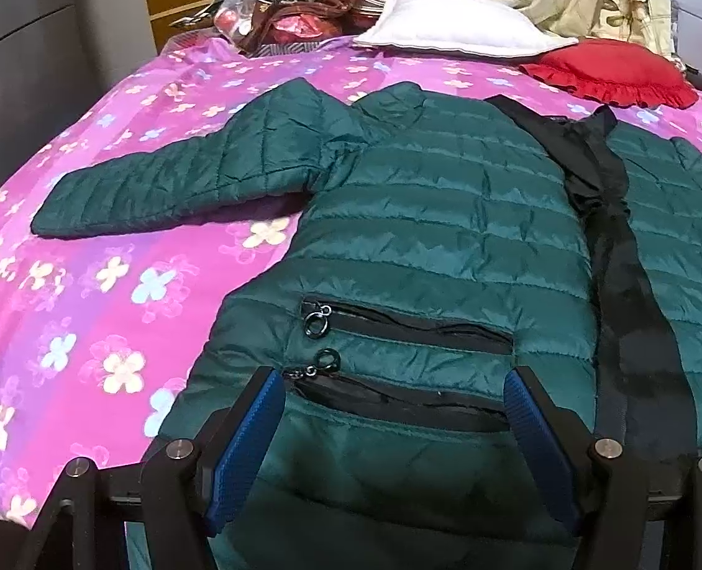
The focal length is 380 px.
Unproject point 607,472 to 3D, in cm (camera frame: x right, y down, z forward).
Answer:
(5.0, 3.9, 5.7)

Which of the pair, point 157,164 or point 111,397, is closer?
point 111,397

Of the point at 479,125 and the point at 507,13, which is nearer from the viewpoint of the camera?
the point at 479,125

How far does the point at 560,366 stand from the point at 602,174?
232 millimetres

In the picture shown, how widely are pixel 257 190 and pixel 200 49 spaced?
779 millimetres

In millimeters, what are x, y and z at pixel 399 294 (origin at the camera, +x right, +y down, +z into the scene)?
(27, 5, 211)

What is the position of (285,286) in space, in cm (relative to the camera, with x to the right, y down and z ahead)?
(-3.8, 0.1, 21.7)

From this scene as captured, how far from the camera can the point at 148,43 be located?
1.155 meters

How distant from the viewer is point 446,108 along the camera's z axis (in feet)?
1.257

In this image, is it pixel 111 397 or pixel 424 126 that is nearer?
pixel 111 397

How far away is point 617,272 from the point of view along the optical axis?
0.202m

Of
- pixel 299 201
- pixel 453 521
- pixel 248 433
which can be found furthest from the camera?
pixel 299 201

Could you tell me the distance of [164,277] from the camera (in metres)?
0.287

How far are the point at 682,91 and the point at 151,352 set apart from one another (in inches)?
37.76

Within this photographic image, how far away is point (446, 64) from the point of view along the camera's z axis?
588 millimetres

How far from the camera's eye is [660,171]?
0.298 meters

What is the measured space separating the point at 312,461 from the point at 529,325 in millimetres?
128

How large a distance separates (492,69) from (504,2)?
1.377 feet

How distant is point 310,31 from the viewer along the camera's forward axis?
77.4 cm

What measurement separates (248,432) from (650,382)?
0.189 metres

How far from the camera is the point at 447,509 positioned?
5.14 inches

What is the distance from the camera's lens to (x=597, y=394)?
150mm

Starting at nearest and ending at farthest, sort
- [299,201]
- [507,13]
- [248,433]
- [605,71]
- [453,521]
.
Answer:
[248,433] → [453,521] → [299,201] → [605,71] → [507,13]
